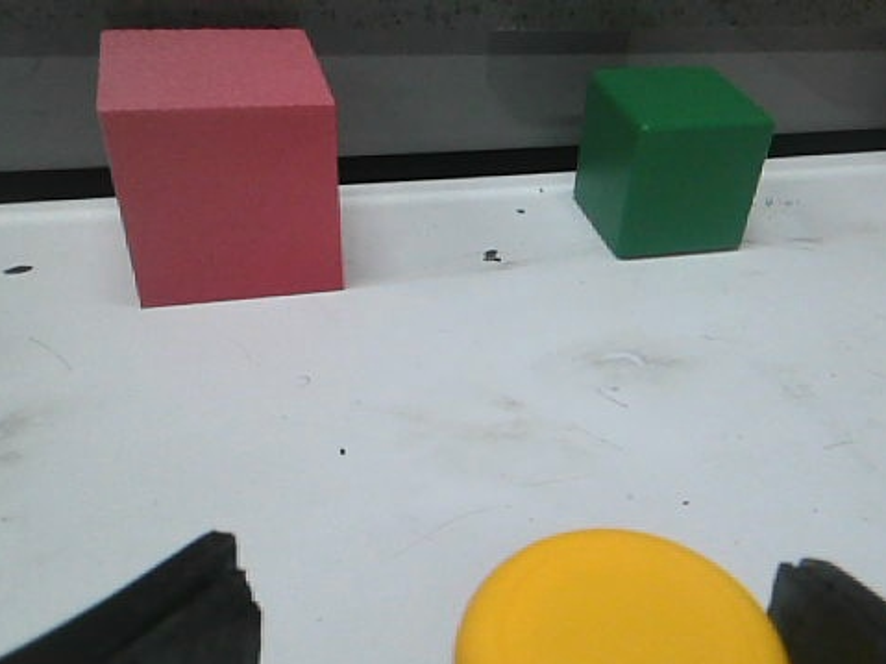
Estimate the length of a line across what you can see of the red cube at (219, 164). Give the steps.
Actual size ≈ 5.8 cm
Opposite edges: (112, 169), (336, 159)
Size in pixels = √((336 − 112)² + (169 − 159)²) = 224 px
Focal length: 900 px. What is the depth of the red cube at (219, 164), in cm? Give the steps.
Distance from the camera = focal length × actual size ÷ size in pixels = 900 × 5.8 ÷ 224 = 23.3 cm
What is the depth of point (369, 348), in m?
0.26
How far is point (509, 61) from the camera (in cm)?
33.1
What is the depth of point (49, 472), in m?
0.21
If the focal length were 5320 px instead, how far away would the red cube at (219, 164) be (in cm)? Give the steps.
Distance from the camera = focal length × actual size ÷ size in pixels = 5320 × 5.8 ÷ 224 = 137.8 cm
